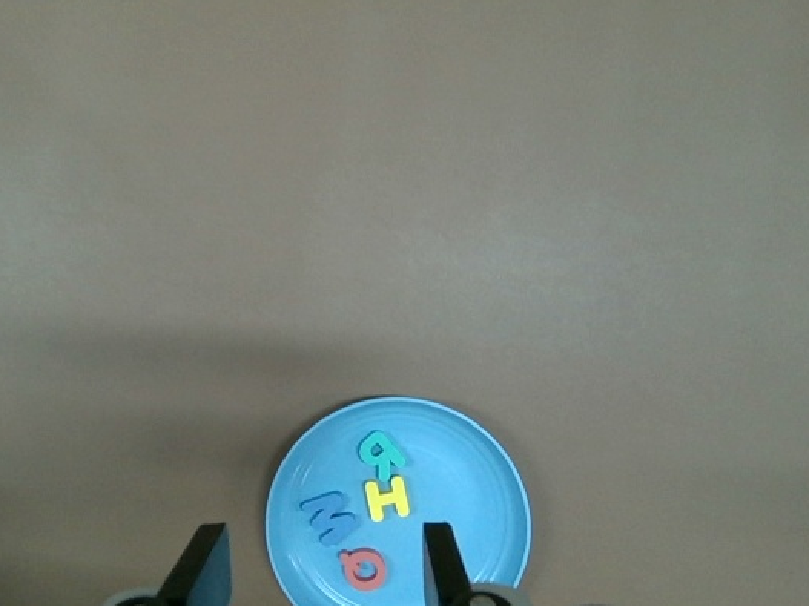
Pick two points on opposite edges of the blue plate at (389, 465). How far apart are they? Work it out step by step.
Physical size ≈ 19.7 cm
Edge pixels: (290, 601), (496, 443)
Size in pixels = √((496 − 290)² + (601 − 443)²) = 260 px
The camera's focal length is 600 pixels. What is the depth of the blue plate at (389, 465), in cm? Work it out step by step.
Depth = focal length × physical size ÷ size in pixels = 600 × 19.7 ÷ 260 = 45.5 cm
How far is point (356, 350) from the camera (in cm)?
46.2
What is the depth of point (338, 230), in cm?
45.9
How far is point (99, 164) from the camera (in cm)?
46.6
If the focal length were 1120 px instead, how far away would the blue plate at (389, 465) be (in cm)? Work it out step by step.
Depth = focal length × physical size ÷ size in pixels = 1120 × 19.7 ÷ 260 = 84.9 cm
